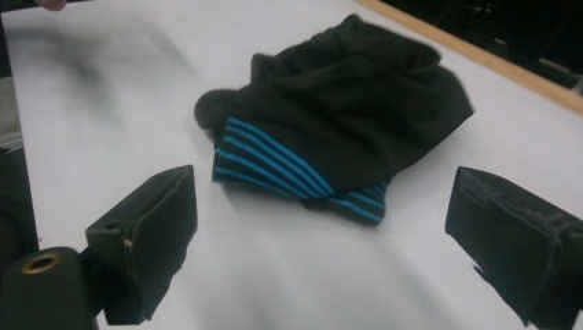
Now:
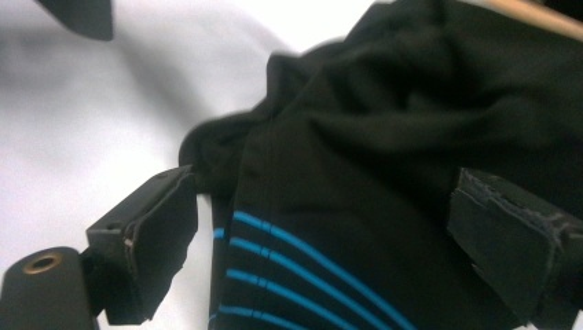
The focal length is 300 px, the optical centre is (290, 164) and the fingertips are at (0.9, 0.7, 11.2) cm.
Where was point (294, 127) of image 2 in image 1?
[265, 86]
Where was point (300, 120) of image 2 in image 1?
[268, 83]
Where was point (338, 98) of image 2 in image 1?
[289, 71]
